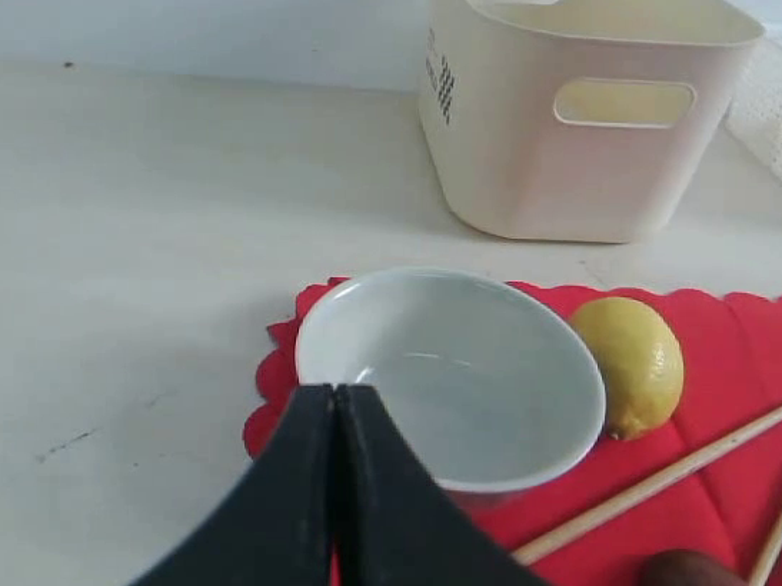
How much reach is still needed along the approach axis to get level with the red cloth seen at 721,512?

135 millimetres

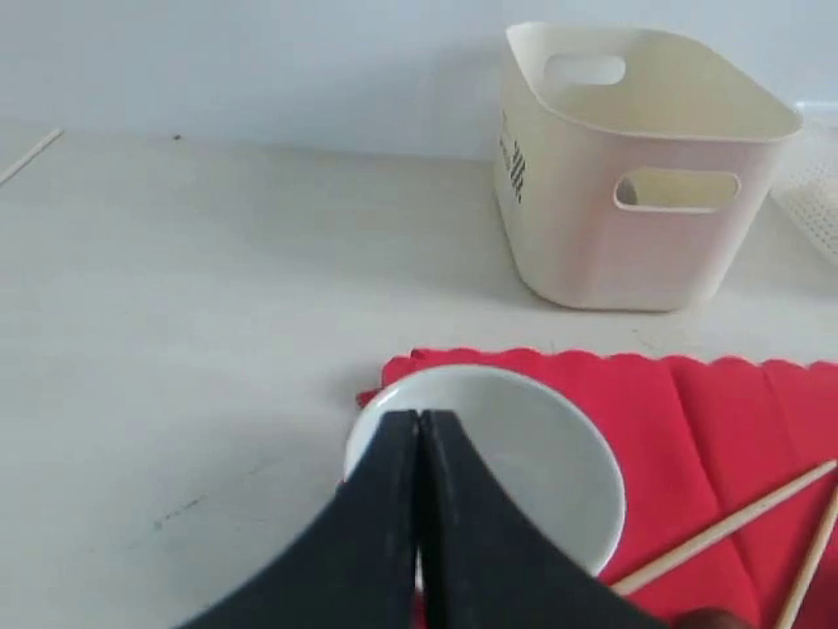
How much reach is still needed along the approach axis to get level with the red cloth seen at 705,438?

226 millimetres

